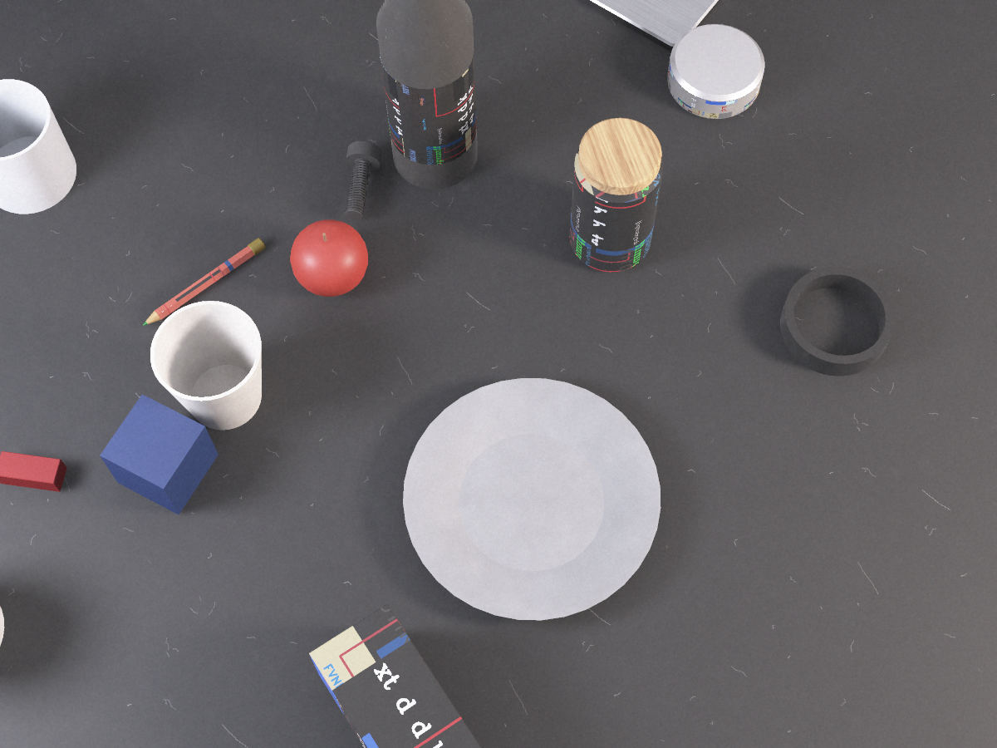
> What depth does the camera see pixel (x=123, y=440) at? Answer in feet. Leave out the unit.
3.9
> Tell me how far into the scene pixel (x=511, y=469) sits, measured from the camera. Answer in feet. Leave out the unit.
4.0
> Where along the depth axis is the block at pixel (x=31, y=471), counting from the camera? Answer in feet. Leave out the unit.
4.0
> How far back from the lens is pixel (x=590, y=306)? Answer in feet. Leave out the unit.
4.2
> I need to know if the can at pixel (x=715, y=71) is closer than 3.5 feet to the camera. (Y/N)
N
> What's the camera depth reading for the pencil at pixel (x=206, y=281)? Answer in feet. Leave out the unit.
4.2
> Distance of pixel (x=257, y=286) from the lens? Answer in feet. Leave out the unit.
4.3
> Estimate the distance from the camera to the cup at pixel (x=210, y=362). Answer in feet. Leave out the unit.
4.1
